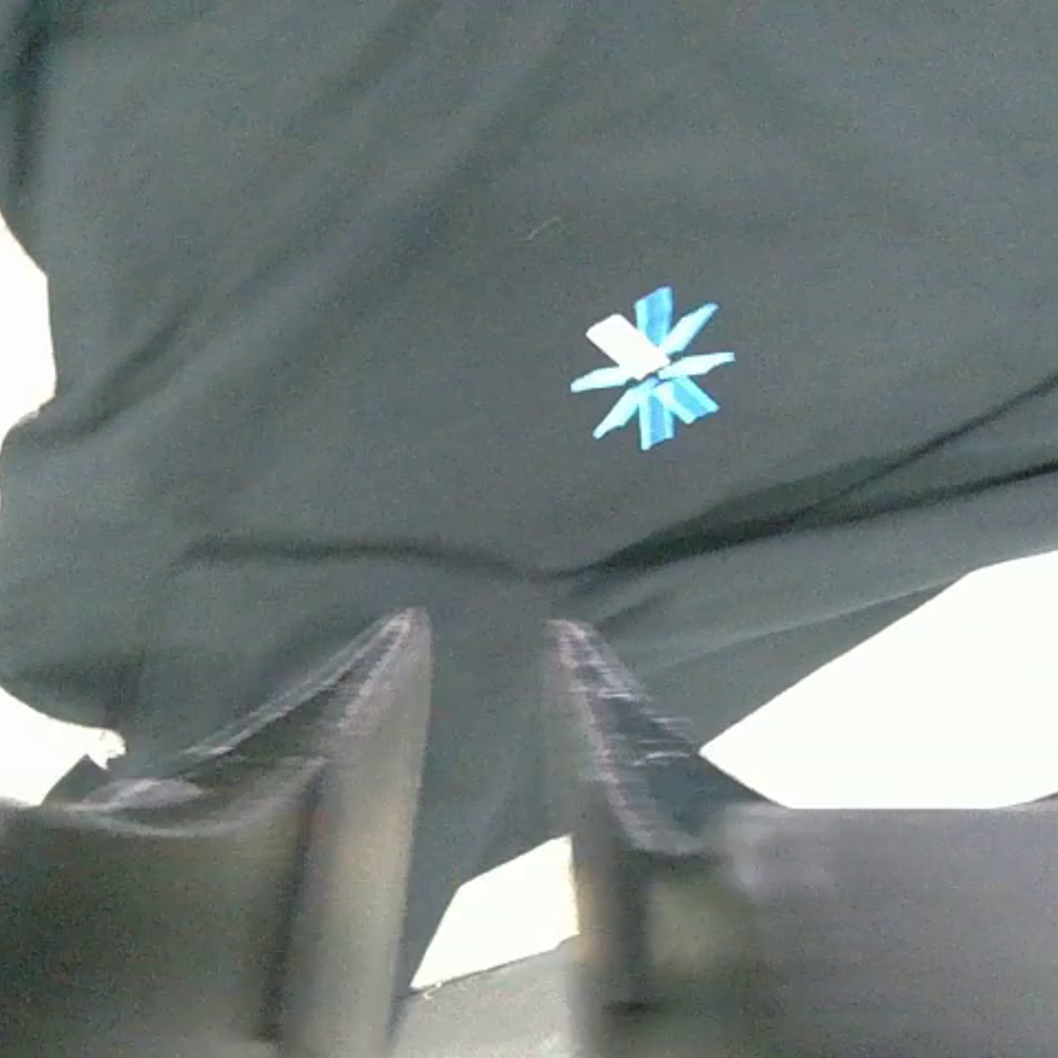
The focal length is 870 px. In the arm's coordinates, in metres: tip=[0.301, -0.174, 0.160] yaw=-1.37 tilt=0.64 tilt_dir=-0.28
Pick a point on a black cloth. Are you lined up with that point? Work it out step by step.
Black cloth: at (333, 236)
Going straight down, the gripper lands at: (357, 448)
Error right in the image ≈ -0.004 m
Error up in the image ≈ 0.066 m
Image right, in the arm's axes = (cos(yaw), sin(yaw)) = (cos(-1.37), sin(-1.37)) = (0.199, -0.980)
Image up, in the arm's axes = (-sin(yaw), cos(yaw)) = (0.980, 0.199)
Move = error right × image right + error up × image up = -0.004 × (0.199, -0.980) + 0.066 × (0.980, 0.199) = (0.064, 0.017) m
Goal = tip + move = (0.301, -0.174) + (0.064, 0.017) = (0.365, -0.157) m
Length of the move = √(0.064² + 0.017²) = 0.066 m
Lined up (within 0.02 m)? 0.066 ≥ 0.02, so no
